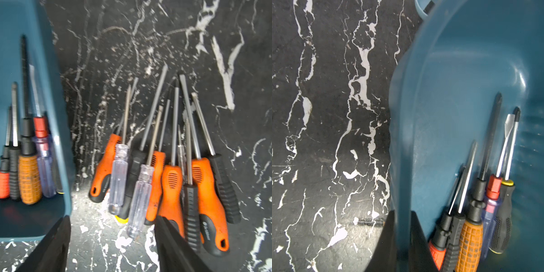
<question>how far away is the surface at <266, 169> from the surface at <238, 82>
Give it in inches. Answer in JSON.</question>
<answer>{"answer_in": 4}</answer>
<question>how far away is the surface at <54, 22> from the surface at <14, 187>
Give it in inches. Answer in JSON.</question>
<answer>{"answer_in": 8}</answer>
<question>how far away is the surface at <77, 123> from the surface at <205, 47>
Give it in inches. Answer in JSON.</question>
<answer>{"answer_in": 7}</answer>
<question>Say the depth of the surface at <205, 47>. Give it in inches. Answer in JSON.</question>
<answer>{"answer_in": 8}</answer>
